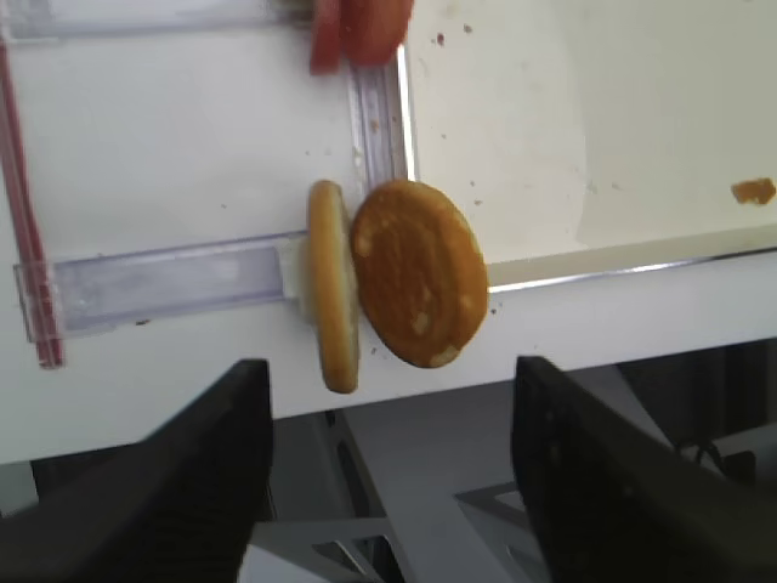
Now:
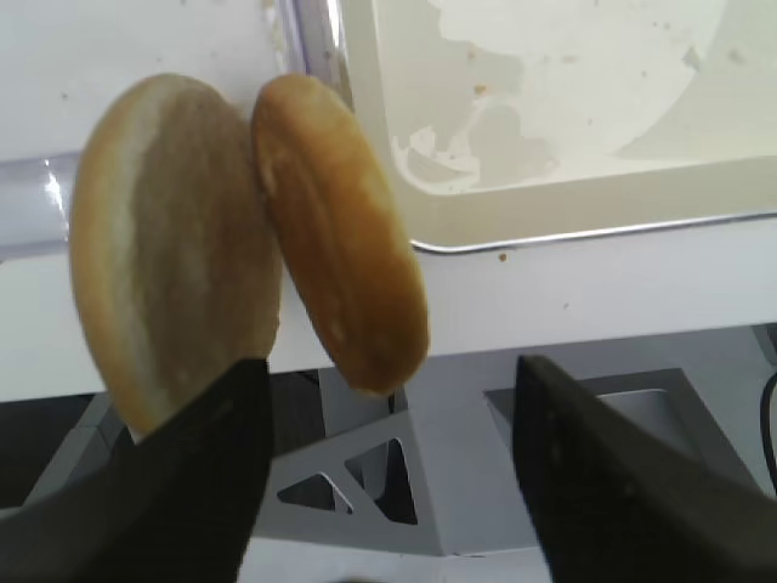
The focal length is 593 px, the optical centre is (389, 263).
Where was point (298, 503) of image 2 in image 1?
[330, 558]
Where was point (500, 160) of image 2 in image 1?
[491, 245]
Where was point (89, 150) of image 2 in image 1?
[316, 202]
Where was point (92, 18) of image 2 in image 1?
[255, 159]
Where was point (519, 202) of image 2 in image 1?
[505, 269]
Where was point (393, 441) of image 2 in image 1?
[380, 538]
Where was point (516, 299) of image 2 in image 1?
[505, 342]
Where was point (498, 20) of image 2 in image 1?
[486, 164]
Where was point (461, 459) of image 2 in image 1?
[444, 555]
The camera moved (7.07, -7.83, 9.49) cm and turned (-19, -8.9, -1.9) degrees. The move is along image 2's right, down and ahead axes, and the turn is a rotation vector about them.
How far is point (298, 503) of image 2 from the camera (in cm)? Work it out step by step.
Match in image 1: (330, 558)
Lens distortion: small
With the camera's turn undone = (330, 558) rotated by (19, 8.9, 1.9) degrees = (419, 339)
Shift in y = 339 - 503 = -164 px
Pixels from centre = 339 - 263 = 76 px
Depth = (focal length * move down - pixels from centre * move ahead) / shift = (593 * (-7.83) - 76 * 9.49) / (-164) = (-4643.19 - 721.24) / (-164) = -5364.43 / (-164) = 32.7 cm
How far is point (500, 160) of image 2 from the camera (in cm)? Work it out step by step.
Match in image 1: (491, 245)
Lens distortion: small
With the camera's turn undone = (491, 245) rotated by (19, 8.9, 1.9) degrees = (605, 38)
Shift in y = 38 - 160 = -122 px
Pixels from centre = 38 - 263 = -225 px
Depth = (focal length * move down - pixels from centre * move ahead) / shift = (593 * (-7.83) - (-225) * 9.49) / (-122) = (-4643.19 - (-2135.25)) / (-122) = -2507.94 / (-122) = 20.6 cm
